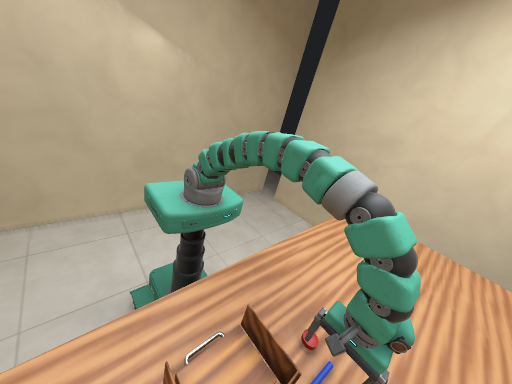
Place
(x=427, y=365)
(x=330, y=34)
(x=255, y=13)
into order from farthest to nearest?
(x=330, y=34), (x=255, y=13), (x=427, y=365)

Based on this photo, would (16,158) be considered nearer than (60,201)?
Yes

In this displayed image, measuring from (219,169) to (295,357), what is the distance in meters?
0.578

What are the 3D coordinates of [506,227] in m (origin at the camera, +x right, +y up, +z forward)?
(1.973, -0.280, 1.498)

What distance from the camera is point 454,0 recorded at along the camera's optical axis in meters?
1.553

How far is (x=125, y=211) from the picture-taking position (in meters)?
1.993

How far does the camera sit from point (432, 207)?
1.795 metres

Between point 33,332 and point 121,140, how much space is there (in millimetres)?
1371

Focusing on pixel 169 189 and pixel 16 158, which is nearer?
pixel 169 189

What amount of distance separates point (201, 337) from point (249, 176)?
2611 millimetres

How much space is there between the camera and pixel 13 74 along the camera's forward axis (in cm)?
115.8

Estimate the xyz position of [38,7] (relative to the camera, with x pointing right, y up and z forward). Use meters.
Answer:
(-1.266, 1.074, 1.107)

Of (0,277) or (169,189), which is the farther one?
(0,277)

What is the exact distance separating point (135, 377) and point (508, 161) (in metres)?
2.499

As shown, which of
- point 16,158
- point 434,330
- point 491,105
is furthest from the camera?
point 491,105

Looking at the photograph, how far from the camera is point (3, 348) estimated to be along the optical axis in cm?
91.8

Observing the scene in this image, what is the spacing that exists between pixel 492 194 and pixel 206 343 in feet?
7.598

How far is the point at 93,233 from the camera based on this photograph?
1.648 metres

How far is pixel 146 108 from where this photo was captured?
168.6 centimetres

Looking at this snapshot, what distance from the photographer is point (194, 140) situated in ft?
6.966

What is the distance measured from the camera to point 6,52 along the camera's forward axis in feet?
3.633

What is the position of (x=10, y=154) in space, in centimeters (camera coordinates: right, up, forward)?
(-167.7, 25.6, 129.9)

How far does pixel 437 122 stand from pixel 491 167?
531 mm
